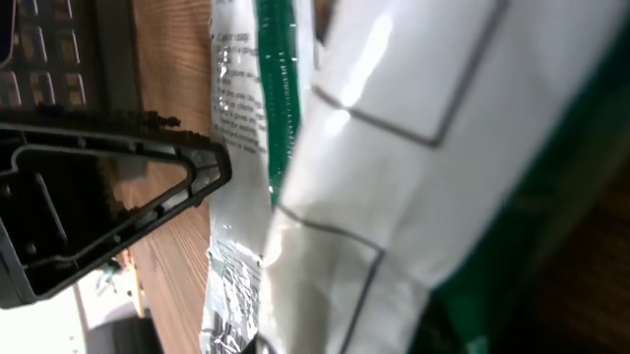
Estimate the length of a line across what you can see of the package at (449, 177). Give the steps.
Actual size: about 6.6 cm
Edge pixels: (286, 177), (607, 177)
Size in pixels = 607 - 286 = 321 px
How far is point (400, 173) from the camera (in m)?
0.065
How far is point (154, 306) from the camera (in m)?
0.473
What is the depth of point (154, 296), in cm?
45.6
